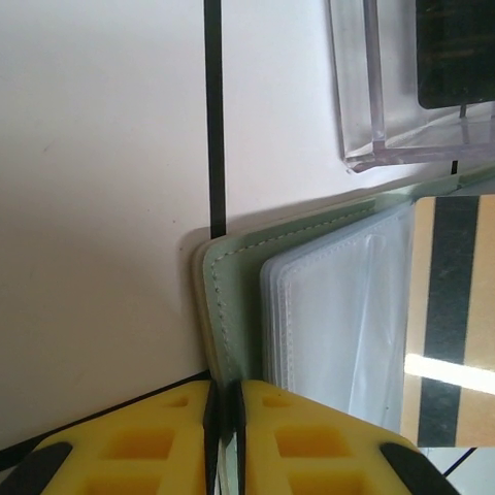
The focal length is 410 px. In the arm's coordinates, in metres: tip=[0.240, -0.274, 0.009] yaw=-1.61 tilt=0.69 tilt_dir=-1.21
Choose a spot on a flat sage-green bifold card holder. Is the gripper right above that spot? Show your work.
Flat sage-green bifold card holder: at (232, 268)
Spot straight below the gripper: (225, 398)
Error right in the image ≈ 0.001 m
Error up in the image ≈ 0.031 m
Image right, in the arm's axes = (cos(yaw), sin(yaw)) = (cos(-1.61), sin(-1.61)) = (-0.039, -0.999)
Image up, in the arm's axes = (-sin(yaw), cos(yaw)) = (0.999, -0.039)
Move = error right × image right + error up × image up = 0.001 × (-0.039, -0.999) + 0.031 × (0.999, -0.039) = (0.031, -0.002) m
New position = tip + move = (0.240, -0.274) + (0.031, -0.002) = (0.271, -0.276) m
Length of the move = √(0.031² + (-0.002)²) = 0.031 m
Lined up (within 0.02 m)? 0.031 ≥ 0.02, so no
